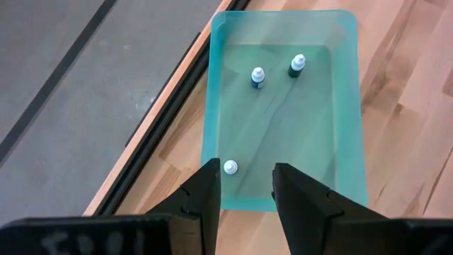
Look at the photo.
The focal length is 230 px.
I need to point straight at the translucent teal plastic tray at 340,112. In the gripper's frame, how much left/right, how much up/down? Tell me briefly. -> Go 149 mm to the right and 34 mm down.
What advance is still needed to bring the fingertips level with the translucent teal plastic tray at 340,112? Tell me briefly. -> 220 mm from the fingertips.
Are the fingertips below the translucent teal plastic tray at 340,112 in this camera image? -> Yes.
